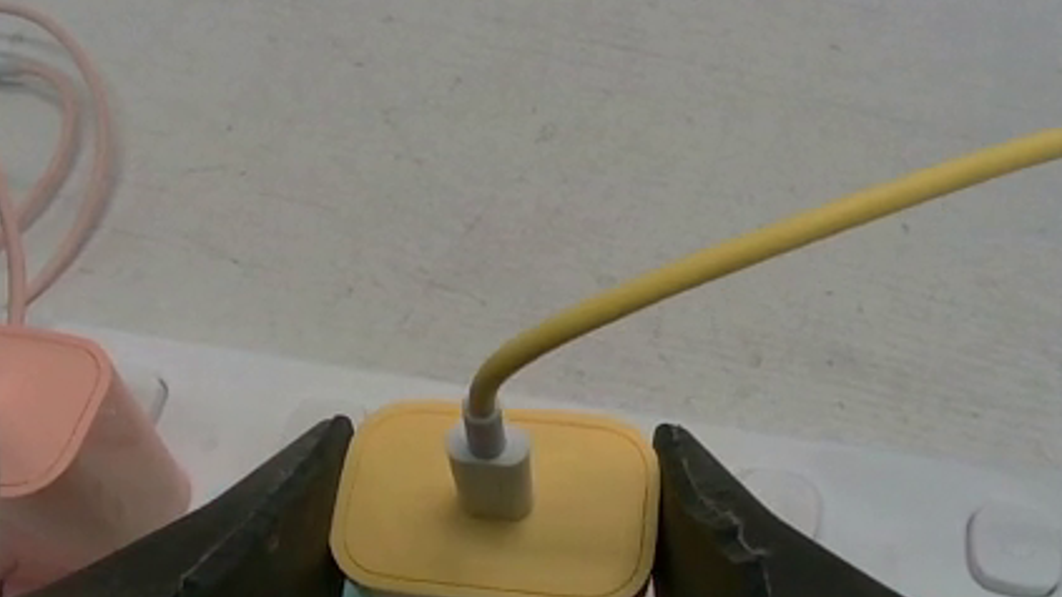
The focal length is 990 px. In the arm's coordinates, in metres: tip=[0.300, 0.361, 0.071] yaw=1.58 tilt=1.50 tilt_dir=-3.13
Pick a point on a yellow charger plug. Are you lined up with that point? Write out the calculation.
Yellow charger plug: at (490, 528)
Going straight down, the gripper lands at: (499, 452)
Error right in the picture ≈ 0.001 m
Error up in the picture ≈ -0.019 m
Picture right, in the arm's axes = (cos(yaw), sin(yaw)) = (cos(1.58), sin(1.58)) = (-0.009, 1.000)
Picture up, in the arm's axes = (-sin(yaw), cos(yaw)) = (-1.000, -0.009)
Move = error right × picture right + error up × picture up = 0.001 × (-0.009, 1.000) + (-0.019) × (-1.000, -0.009) = (0.019, 0.001) m
Target = tip + move = (0.300, 0.361) + (0.019, 0.001) = (0.319, 0.362) m
Distance to move = √(0.019² + 0.001²) = 0.019 m
Lined up (within 0.02 m)? 0.019 < 0.02, so yes
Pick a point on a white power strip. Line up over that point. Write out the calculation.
White power strip: at (1043, 558)
Going straight down, the gripper lands at: (499, 452)
Error right in the picture ≈ 0.092 m
Error up in the picture ≈ -0.005 m
Picture right, in the arm's axes = (cos(yaw), sin(yaw)) = (cos(1.58), sin(1.58)) = (-0.009, 1.000)
Picture up, in the arm's axes = (-sin(yaw), cos(yaw)) = (-1.000, -0.009)
Move = error right × picture right + error up × picture up = 0.092 × (-0.009, 1.000) + (-0.005) × (-1.000, -0.009) = (0.004, 0.092) m
Target = tip + move = (0.300, 0.361) + (0.004, 0.092) = (0.304, 0.453) m
Distance to move = √(0.004² + 0.092²) = 0.092 m
Lined up to begin with (within 0.02 m)? 0.092 ≥ 0.02, so no
